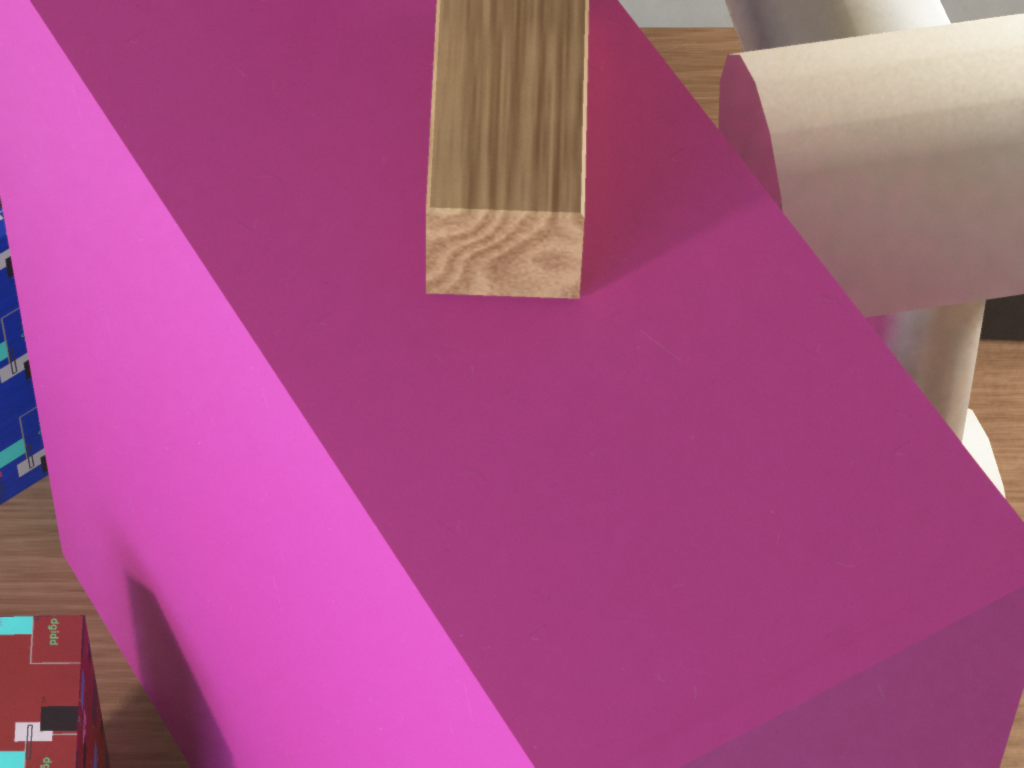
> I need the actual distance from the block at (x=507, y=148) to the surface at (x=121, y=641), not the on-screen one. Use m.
about 0.58 metres
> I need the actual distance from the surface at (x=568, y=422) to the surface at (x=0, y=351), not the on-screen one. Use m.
about 0.54 metres
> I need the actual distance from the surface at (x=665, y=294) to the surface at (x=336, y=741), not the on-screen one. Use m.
about 0.25 metres
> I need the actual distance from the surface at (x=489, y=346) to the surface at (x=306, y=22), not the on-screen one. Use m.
about 0.16 metres
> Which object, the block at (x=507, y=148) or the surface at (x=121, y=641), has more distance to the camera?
the surface at (x=121, y=641)
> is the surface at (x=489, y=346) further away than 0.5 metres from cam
yep
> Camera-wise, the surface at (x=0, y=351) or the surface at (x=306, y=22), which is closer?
the surface at (x=306, y=22)
